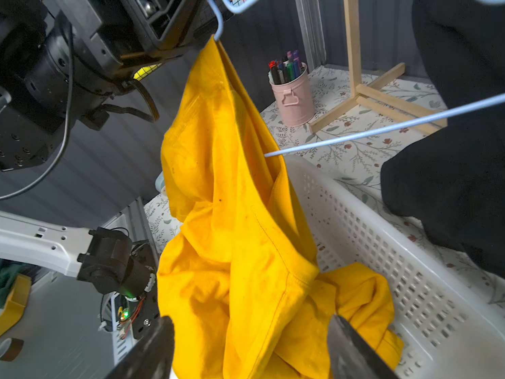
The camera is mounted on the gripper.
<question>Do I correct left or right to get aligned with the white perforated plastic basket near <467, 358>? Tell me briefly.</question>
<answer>The white perforated plastic basket near <467, 358> lies to the gripper's right.</answer>
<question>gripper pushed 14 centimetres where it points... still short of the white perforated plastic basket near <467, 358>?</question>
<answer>No.</answer>
